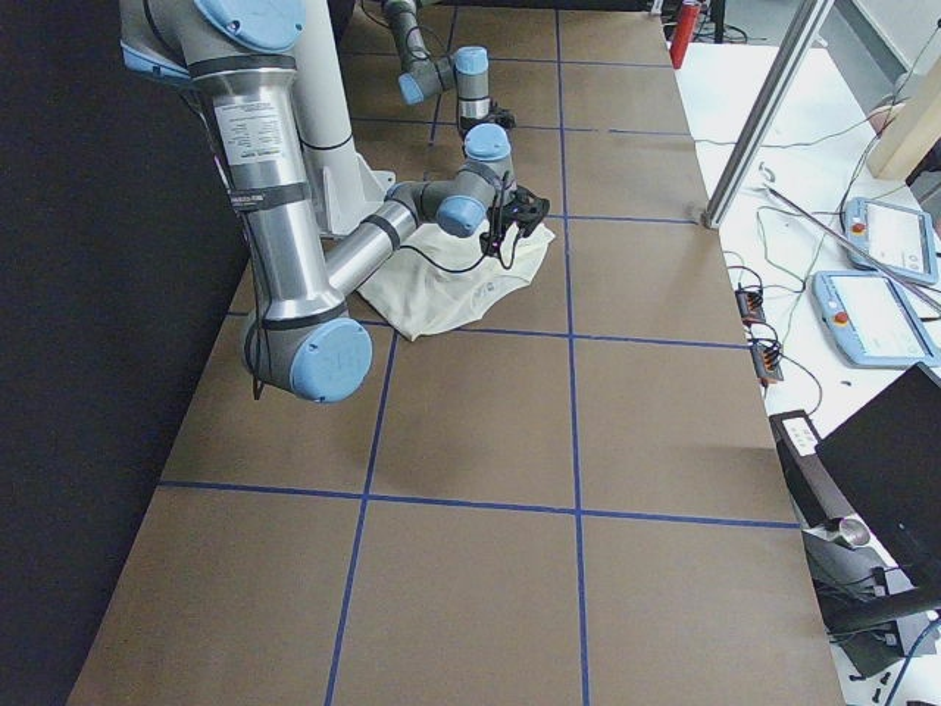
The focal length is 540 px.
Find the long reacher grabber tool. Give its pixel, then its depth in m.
(907, 286), 1.395 m
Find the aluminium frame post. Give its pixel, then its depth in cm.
(768, 113), 115.9 cm
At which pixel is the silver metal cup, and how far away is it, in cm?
(853, 533), 106.2 cm
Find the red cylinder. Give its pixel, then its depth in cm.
(687, 21), 195.8 cm
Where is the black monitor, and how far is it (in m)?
(887, 455), 0.862 m
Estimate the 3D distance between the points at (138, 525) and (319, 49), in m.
0.980
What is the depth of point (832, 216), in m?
1.606
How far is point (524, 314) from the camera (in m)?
1.269
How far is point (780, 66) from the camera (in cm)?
109.2
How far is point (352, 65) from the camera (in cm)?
188.8
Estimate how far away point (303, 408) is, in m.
1.124
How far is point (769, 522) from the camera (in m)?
0.988
